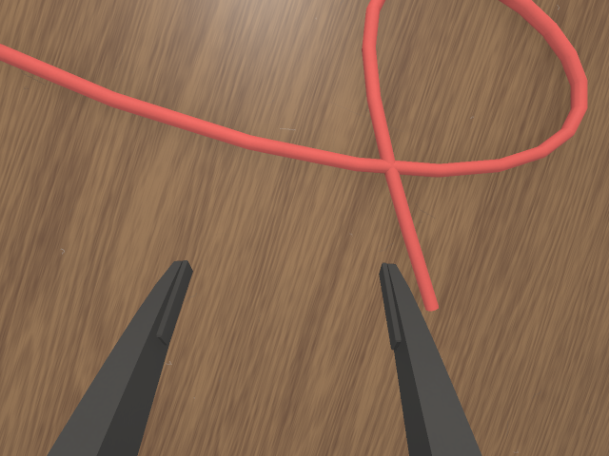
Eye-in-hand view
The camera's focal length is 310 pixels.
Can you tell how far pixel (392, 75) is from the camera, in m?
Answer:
0.154
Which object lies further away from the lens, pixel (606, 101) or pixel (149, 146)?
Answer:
pixel (606, 101)
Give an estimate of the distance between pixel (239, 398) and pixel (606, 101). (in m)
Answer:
0.251
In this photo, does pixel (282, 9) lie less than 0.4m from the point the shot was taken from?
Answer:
yes
